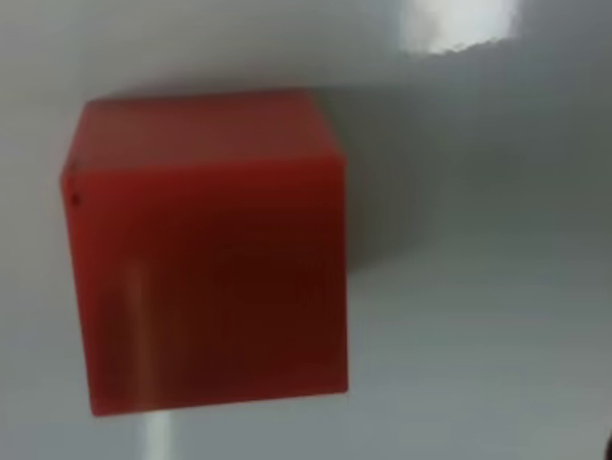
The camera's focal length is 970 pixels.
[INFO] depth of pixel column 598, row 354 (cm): 22.4
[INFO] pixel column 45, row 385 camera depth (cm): 21.2
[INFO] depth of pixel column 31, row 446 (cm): 21.6
